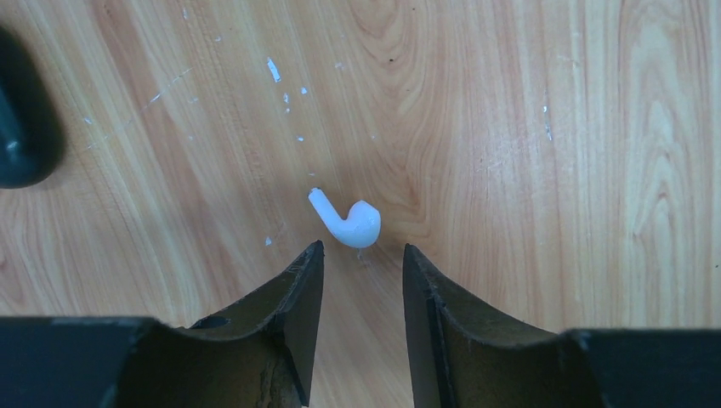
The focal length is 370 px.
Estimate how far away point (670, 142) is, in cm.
13.0
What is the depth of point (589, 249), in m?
0.146
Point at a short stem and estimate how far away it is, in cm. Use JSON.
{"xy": [326, 209], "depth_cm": 14.9}
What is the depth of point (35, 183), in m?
0.149
